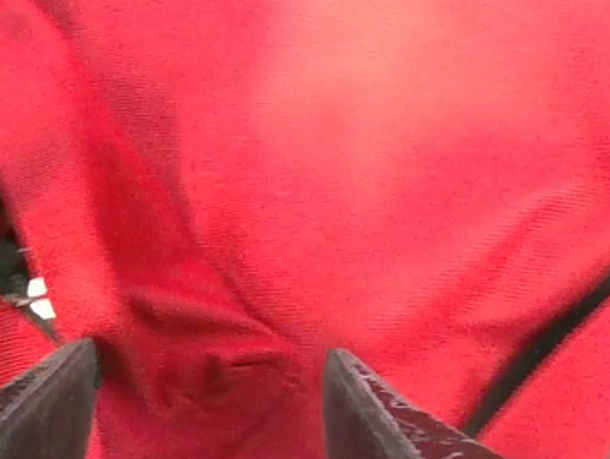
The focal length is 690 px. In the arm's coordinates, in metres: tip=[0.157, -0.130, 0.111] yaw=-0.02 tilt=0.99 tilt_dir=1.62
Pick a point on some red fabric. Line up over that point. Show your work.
Red fabric: pixel (298, 105)
Going straight down, the gripper lands at: (233, 361)
Offset right in the image: about 0.018 m
Offset up in the image: about 0.076 m
Image right, in the arm's axes = (cos(yaw), sin(yaw)) = (cos(-0.02), sin(-0.02)) = (1.000, -0.020)
Image up, in the arm's axes = (-sin(yaw), cos(yaw)) = (0.020, 1.000)
Move = offset right * image right + offset up * image up = 0.018 * (1.000, -0.020) + 0.076 * (0.020, 1.000) = (0.020, 0.076) m
Target = tip + move = (0.157, -0.130) + (0.020, 0.076) = (0.177, -0.054) m
Distance to move = sqrt(0.020^2 + 0.076^2) = 0.079 m
Lined up already (within 0.02 m)? 0.079 >= 0.02, so no
